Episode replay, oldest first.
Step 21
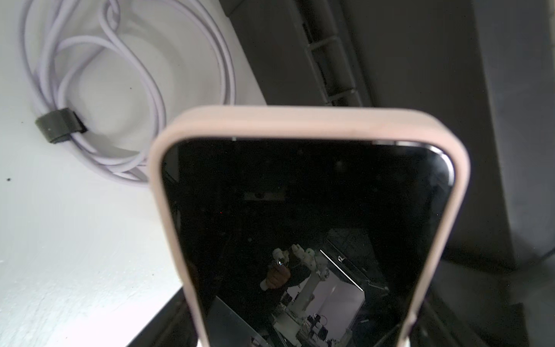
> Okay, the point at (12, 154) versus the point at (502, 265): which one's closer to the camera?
The point at (502, 265)
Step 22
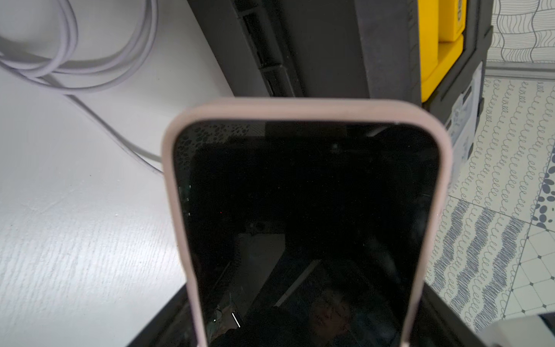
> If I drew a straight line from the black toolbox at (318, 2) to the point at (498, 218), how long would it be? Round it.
0.72 meters
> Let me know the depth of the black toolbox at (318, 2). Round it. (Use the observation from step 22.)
0.12 meters
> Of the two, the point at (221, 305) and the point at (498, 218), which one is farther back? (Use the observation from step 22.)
The point at (498, 218)
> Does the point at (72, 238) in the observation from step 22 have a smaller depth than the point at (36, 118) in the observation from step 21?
Nope
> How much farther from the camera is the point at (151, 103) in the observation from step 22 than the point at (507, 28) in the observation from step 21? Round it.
0.14 meters
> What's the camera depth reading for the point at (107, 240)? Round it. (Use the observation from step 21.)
0.18 meters
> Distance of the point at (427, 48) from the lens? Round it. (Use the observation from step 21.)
0.09 meters
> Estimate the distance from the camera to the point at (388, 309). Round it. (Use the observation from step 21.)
0.08 meters
